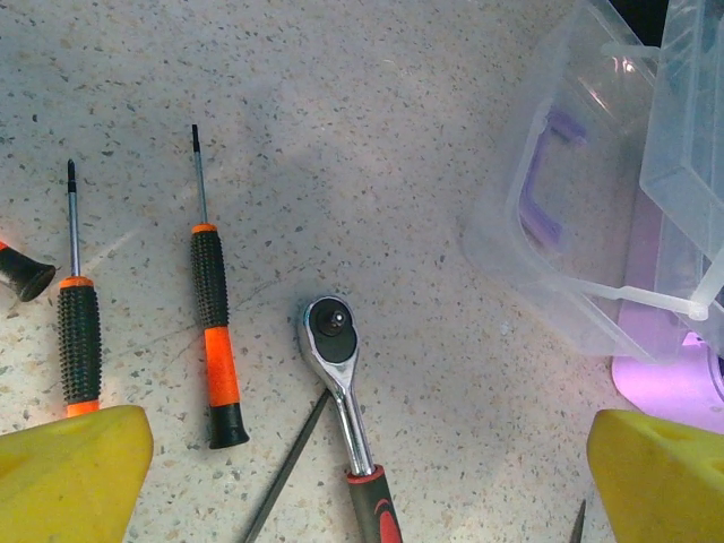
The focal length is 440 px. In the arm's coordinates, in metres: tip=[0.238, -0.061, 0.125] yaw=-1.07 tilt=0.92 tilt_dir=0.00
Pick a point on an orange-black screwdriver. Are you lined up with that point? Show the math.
Orange-black screwdriver: pixel (207, 257)
Going straight down, the gripper lands at: (231, 419)
Gap right in the picture ≈ -0.017 m
Gap up in the picture ≈ 0.066 m
Picture right, in the arm's axes = (cos(yaw), sin(yaw)) = (cos(-1.07), sin(-1.07)) = (0.480, -0.877)
Picture up, in the arm's axes = (-sin(yaw), cos(yaw)) = (0.877, 0.480)
Move = gap right × picture right + gap up × picture up = -0.017 × (0.480, -0.877) + 0.066 × (0.877, 0.480) = (0.050, 0.047) m
Goal = tip + move = (0.238, -0.061) + (0.050, 0.047) = (0.288, -0.014) m
Distance to move = √(0.050² + 0.047²) = 0.069 m
Lined up (within 0.02 m)? 0.069 ≥ 0.02, so no
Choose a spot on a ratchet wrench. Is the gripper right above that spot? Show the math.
Ratchet wrench: pixel (328, 330)
Going straight down, the gripper lands at: (231, 419)
Gap right in the picture ≈ 0.040 m
Gap up in the picture ≈ 0.040 m
Picture right, in the arm's axes = (cos(yaw), sin(yaw)) = (cos(-1.07), sin(-1.07)) = (0.480, -0.877)
Picture up, in the arm's axes = (-sin(yaw), cos(yaw)) = (0.877, 0.480)
Move = gap right × picture right + gap up × picture up = 0.040 × (0.480, -0.877) + 0.040 × (0.877, 0.480) = (0.054, -0.016) m
Goal = tip + move = (0.238, -0.061) + (0.054, -0.016) = (0.292, -0.077) m
Distance to move = √(0.054² + (-0.016)²) = 0.056 m
Lined up (within 0.02 m)? 0.056 ≥ 0.02, so no
